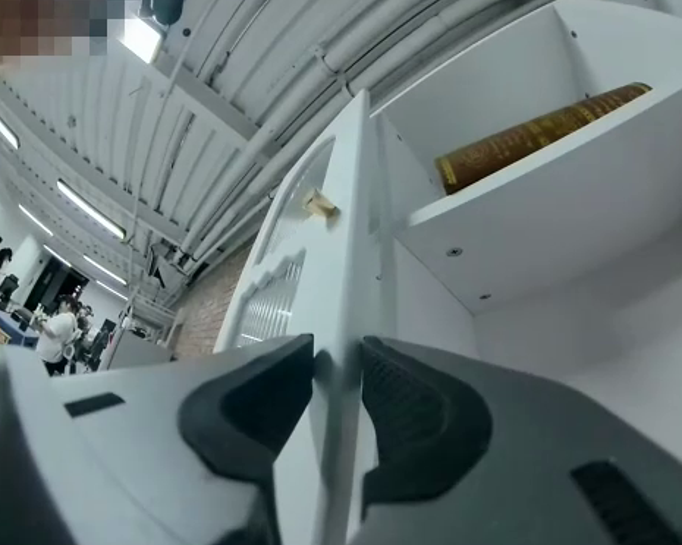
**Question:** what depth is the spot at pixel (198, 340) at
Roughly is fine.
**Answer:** About 154 cm.

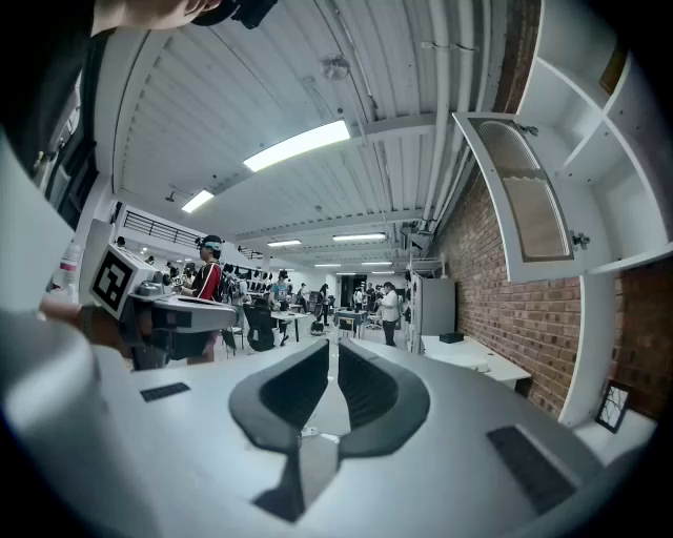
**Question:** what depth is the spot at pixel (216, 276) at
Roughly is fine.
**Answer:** About 144 cm.

